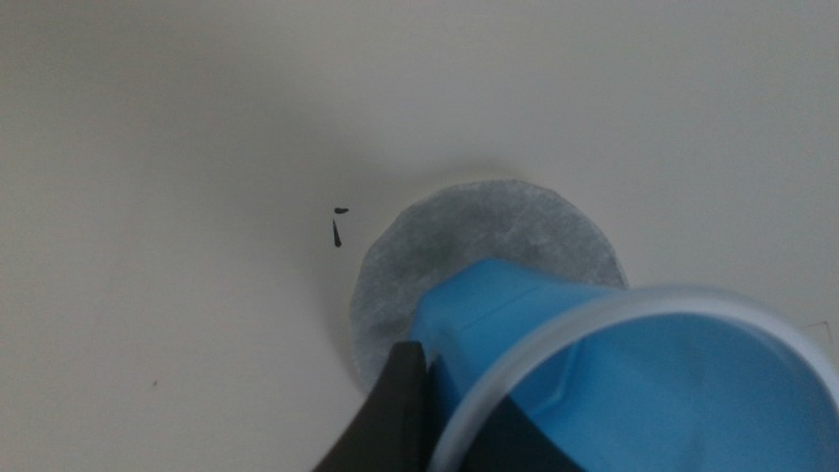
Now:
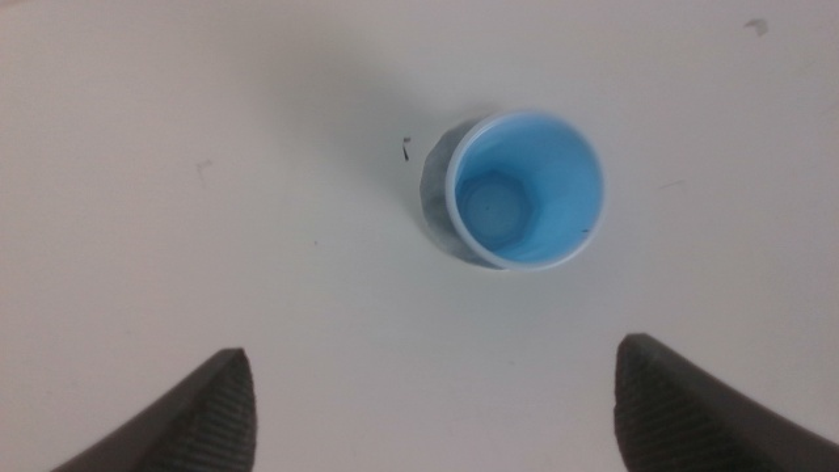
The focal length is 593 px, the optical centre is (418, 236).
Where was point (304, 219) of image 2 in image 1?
[143, 337]
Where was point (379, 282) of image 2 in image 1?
[263, 461]
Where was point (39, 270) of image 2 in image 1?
out of view
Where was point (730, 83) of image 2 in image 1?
out of view
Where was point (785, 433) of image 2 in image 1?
on the gripper
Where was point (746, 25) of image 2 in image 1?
out of view
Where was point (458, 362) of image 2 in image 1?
out of view
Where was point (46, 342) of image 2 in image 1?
out of view
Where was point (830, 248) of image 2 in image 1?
out of view
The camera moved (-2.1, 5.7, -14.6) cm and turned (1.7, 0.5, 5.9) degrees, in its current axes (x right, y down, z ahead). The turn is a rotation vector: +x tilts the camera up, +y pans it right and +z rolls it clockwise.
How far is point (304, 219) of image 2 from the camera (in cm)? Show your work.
Match in image 1: (143, 337)
Lens distortion: small
Corrected for the turn = (143, 337) rotated by (-1.7, -0.5, -5.9) degrees = (148, 384)
Disparity in y = 384 - 219 = 165 px
Pixels from centre = 384 - 236 = 148 px
Depth = (focal length * move down - pixels from centre * move ahead) / disparity = (593 * 5.7 - 148 * (-14.6)) / 165 = (3380.1 - (-2160.8)) / 165 = 5540.9 / 165 = 33.6 cm
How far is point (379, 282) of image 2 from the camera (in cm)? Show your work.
Match in image 1: (263, 461)
Lens distortion: small
Corrected for the turn = (263, 461) rotated by (-1.7, -0.5, -5.9) degrees = (281, 497)
Disparity in y = 497 - 282 = 215 px
Pixels from centre = 497 - 236 = 261 px
Depth = (focal length * move down - pixels from centre * move ahead) / disparity = (593 * 5.7 - 261 * (-14.6)) / 215 = (3380.1 - (-3810.6)) / 215 = 7190.7 / 215 = 33.4 cm
